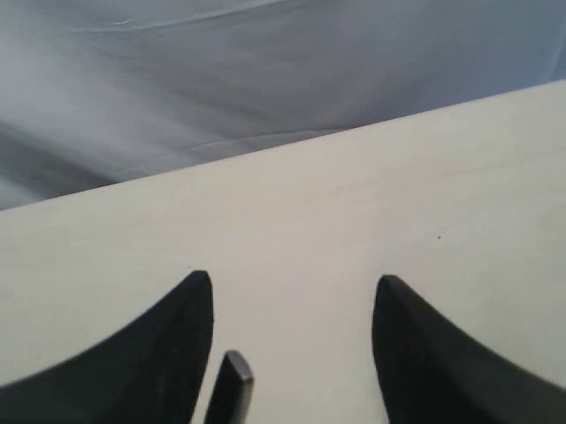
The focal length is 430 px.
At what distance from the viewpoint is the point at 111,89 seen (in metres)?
0.653

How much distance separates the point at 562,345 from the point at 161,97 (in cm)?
61.2

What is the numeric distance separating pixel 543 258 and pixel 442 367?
0.487 feet

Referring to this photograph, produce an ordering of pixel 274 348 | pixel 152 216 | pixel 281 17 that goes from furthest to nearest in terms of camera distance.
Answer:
pixel 281 17 → pixel 152 216 → pixel 274 348

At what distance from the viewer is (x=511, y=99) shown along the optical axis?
0.772ft

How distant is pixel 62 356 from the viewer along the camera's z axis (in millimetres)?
268

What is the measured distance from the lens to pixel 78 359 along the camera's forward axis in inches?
2.85

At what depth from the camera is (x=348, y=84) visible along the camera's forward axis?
0.624m

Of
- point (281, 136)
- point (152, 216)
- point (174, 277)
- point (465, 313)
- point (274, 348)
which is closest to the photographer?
point (465, 313)

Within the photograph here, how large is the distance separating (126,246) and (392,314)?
22.7cm

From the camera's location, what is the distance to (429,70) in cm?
58.5

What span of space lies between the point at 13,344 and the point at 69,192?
2.104ft

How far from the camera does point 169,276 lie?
0.864ft

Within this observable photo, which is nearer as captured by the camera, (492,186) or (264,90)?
(492,186)

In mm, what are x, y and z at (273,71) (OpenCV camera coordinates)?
(-13, -173, 615)

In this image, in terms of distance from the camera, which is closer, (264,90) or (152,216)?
(152,216)

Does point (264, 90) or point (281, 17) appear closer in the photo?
point (281, 17)

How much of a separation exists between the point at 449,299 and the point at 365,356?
0.153 feet

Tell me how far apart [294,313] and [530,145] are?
5.73 inches

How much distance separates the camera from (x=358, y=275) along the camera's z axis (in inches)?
8.74

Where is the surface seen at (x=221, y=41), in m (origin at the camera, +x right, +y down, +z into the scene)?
(-0.080, -0.200, 0.573)

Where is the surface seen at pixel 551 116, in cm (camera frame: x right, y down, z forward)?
(13.5, -4.0, 22.2)

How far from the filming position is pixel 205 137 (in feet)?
2.452
